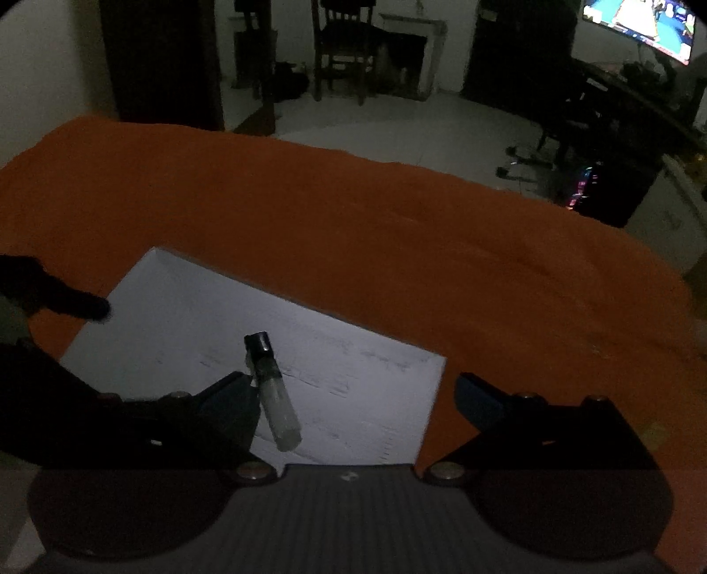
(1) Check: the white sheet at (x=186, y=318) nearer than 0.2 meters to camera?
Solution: Nope.
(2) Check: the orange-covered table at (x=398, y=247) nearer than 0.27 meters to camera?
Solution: Nope.
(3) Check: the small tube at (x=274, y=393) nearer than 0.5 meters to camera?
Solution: Yep.
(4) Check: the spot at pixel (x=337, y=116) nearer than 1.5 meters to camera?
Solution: Nope.
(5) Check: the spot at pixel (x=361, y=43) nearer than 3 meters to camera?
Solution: Yep.
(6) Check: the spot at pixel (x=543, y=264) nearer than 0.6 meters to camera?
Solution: Yep.
